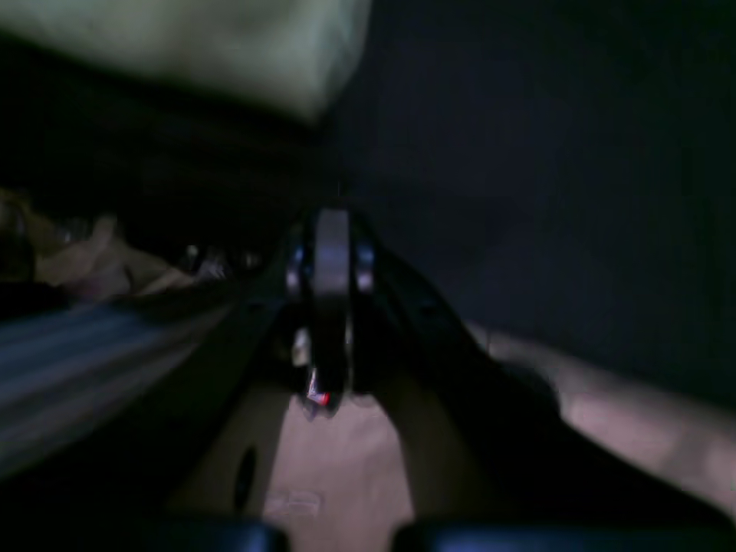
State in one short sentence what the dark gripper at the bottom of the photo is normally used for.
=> It is used for grasping and holding objects.
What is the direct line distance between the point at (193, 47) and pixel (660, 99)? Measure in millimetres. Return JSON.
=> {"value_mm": 204}
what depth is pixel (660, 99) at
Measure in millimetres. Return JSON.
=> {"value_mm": 169}
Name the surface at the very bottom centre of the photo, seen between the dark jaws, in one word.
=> Floor
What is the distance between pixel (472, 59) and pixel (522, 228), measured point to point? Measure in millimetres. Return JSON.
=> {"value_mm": 75}
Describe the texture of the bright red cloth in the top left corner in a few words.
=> It's pale, not red, and looks smooth.
